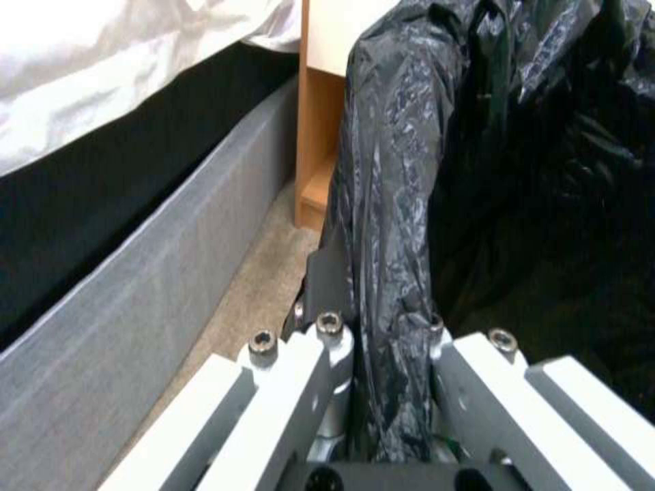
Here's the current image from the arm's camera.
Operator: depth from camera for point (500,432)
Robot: 2.7 in
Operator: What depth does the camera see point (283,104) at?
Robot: 28.7 in
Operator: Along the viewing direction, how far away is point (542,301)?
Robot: 8.0 in
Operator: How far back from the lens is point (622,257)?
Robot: 7.1 in
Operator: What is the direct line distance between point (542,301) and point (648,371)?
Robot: 2.3 in
